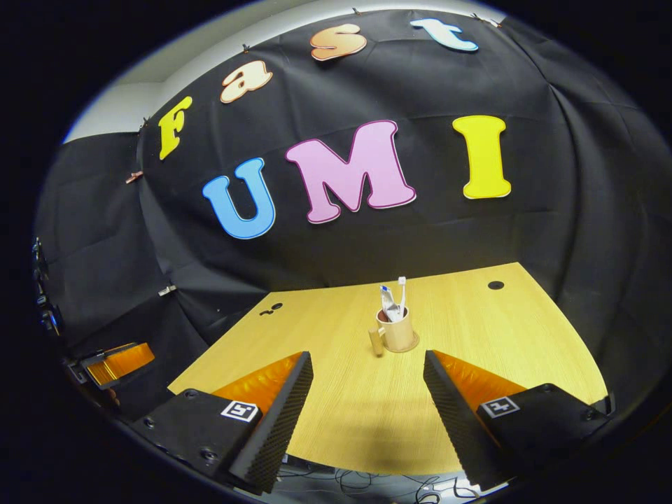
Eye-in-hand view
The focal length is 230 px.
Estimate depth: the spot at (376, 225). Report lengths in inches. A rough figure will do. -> approximately 28 inches
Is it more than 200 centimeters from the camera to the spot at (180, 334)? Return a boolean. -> false
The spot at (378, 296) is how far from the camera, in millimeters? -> approximately 770 millimeters
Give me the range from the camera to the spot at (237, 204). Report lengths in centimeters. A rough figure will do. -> approximately 78 centimeters
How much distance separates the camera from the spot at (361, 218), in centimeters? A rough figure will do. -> approximately 72 centimeters
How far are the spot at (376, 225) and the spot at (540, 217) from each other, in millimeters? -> approximately 594 millimeters
